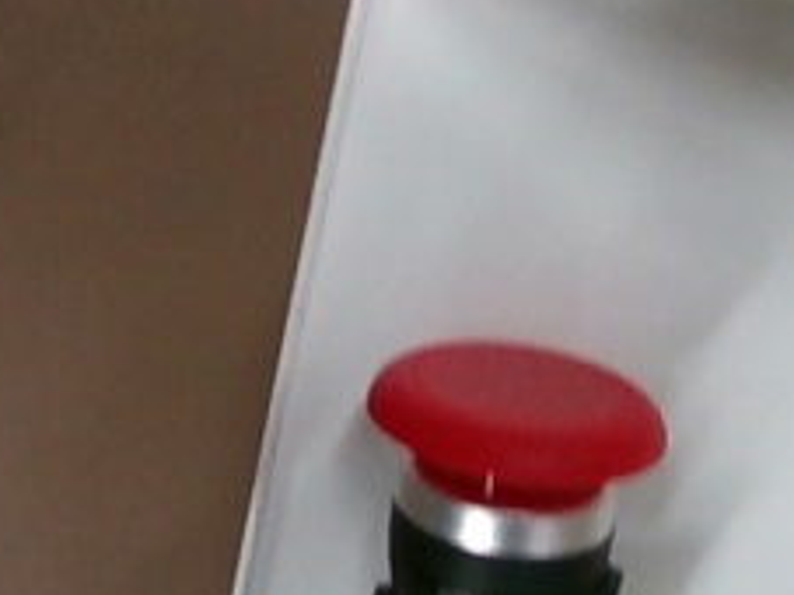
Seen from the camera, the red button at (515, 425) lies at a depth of 17 cm.
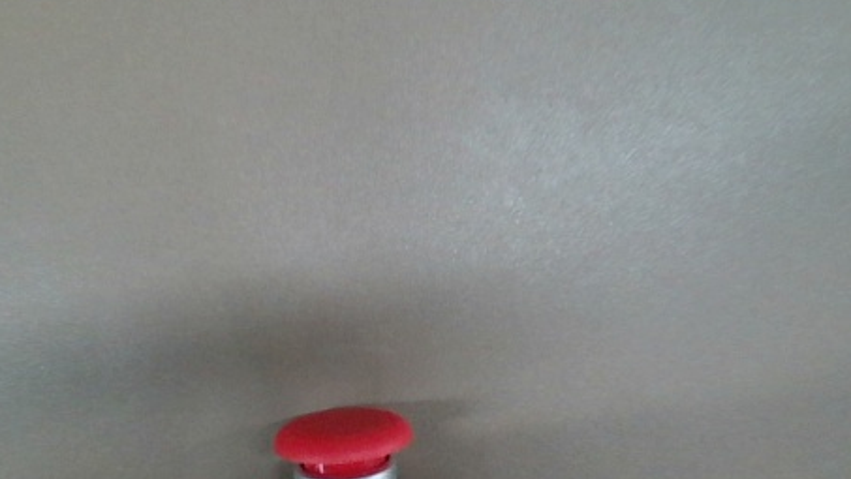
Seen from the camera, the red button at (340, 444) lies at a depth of 20 cm.
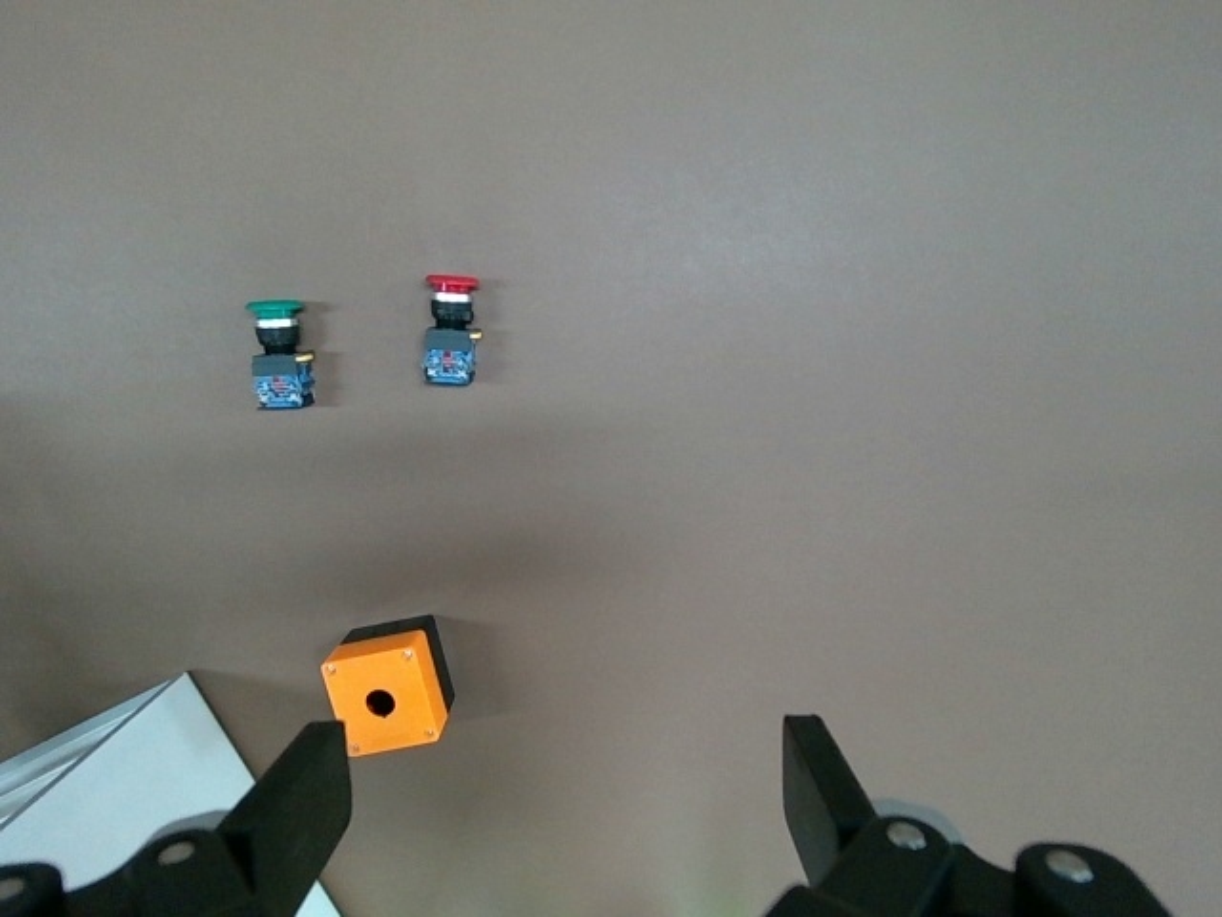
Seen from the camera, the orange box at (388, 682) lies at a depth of 54 cm.
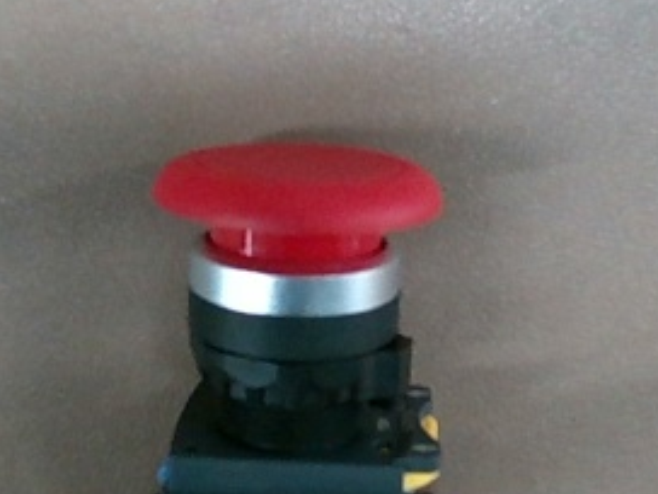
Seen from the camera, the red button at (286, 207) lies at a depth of 12 cm.
